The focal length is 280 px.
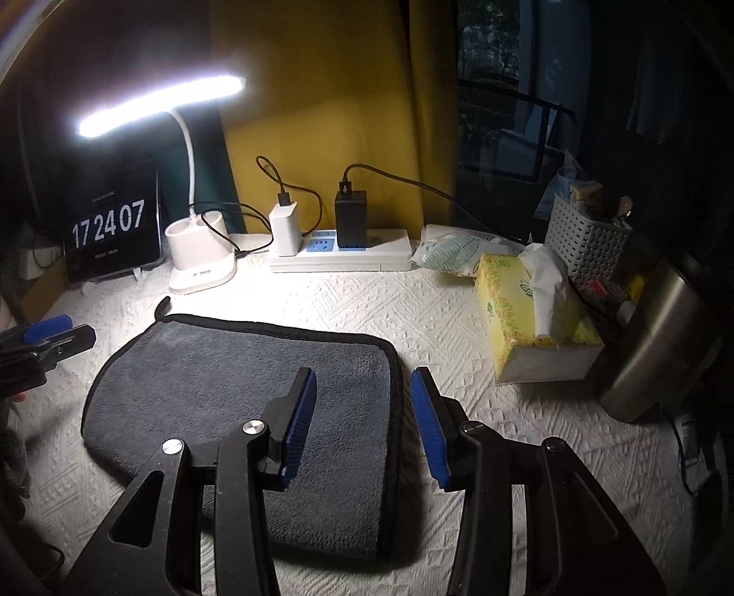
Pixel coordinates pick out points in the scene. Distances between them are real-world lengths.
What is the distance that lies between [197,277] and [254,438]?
1.146ft

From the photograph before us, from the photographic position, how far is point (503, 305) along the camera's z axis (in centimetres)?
20.9

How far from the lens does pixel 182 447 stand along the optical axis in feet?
0.204

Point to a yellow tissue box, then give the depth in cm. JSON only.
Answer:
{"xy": [528, 317], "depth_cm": 19.1}

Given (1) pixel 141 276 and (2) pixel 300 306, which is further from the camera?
(1) pixel 141 276

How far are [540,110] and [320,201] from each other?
2201 mm

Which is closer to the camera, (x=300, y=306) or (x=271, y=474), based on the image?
(x=271, y=474)

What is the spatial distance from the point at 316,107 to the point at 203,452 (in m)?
0.353

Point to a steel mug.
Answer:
[656,339]

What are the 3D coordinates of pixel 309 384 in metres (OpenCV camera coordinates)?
(-0.021, 0.034, 0.107)

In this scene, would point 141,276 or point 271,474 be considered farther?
point 141,276

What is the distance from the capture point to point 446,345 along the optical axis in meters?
0.271

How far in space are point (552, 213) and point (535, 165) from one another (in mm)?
2019

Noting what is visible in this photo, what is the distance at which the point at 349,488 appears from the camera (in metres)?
0.150

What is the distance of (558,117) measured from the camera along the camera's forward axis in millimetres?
1446

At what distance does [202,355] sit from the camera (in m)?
0.250

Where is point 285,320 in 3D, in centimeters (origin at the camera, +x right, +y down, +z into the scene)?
(-8.5, 2.3, 29.8)

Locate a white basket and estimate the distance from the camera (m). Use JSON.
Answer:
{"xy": [587, 239], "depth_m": 0.260}

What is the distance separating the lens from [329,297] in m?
0.328

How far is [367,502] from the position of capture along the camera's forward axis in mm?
140
